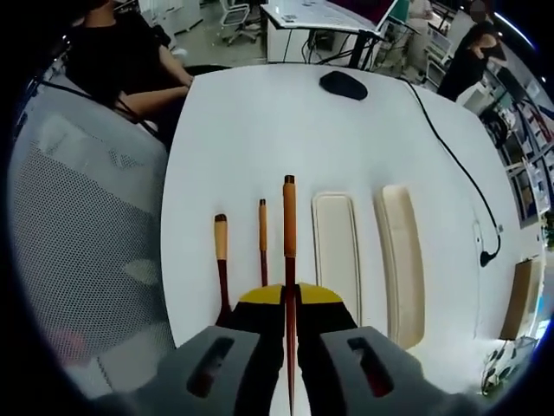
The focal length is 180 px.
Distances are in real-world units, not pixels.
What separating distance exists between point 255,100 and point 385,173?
25.9 cm

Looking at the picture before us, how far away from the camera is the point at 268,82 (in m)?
0.317

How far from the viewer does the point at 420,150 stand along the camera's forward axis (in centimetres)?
28.4

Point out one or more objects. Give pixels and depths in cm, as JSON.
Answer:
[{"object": "held chopstick", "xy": [289, 251], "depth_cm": 12.3}]

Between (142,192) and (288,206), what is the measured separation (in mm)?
252

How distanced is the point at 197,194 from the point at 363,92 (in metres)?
0.364

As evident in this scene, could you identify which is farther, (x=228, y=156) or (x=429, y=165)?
(x=429, y=165)

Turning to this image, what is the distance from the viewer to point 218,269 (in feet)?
0.641

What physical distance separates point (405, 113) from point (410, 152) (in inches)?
5.09

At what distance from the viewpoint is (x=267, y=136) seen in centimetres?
26.6

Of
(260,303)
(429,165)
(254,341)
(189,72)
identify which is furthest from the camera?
(189,72)

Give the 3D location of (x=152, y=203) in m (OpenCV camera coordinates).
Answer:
(-0.222, 0.001, 0.246)

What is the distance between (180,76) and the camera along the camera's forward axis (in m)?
0.492

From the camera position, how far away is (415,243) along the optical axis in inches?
8.04

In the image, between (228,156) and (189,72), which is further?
(189,72)

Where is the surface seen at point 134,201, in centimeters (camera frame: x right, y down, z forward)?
(-23.4, -0.1, 21.2)

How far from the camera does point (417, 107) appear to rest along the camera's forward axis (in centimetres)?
34.0

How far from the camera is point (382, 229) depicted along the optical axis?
0.225 meters
